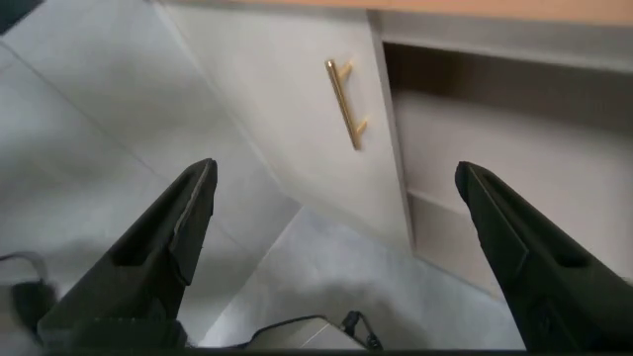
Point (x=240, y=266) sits 965 millimeters from the camera.
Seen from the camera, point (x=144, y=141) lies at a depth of 599 millimeters.
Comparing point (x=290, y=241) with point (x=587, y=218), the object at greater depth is point (x=290, y=241).
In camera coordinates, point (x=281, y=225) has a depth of 1031 millimeters.
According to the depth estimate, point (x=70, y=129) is 500 millimeters from the camera.
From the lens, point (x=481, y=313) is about 789 millimeters away.
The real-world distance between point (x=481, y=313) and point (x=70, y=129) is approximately 928 millimeters.
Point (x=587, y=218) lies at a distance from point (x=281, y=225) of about 764 millimeters.
